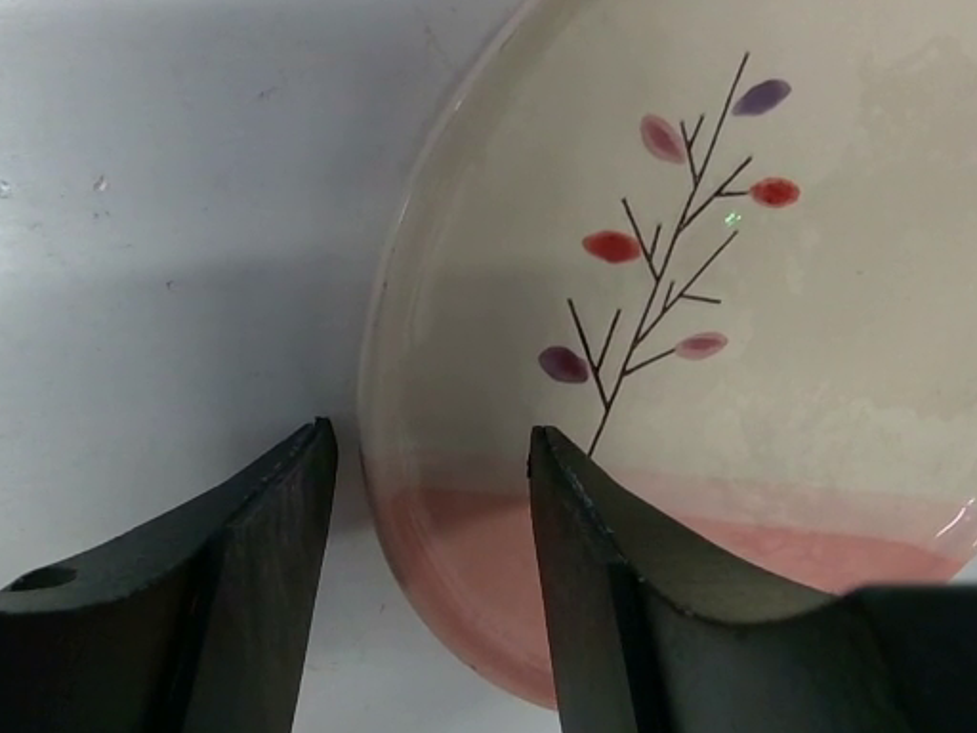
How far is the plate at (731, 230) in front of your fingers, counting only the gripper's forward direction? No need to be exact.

40 millimetres

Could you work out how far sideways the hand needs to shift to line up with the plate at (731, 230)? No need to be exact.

right: 64 millimetres

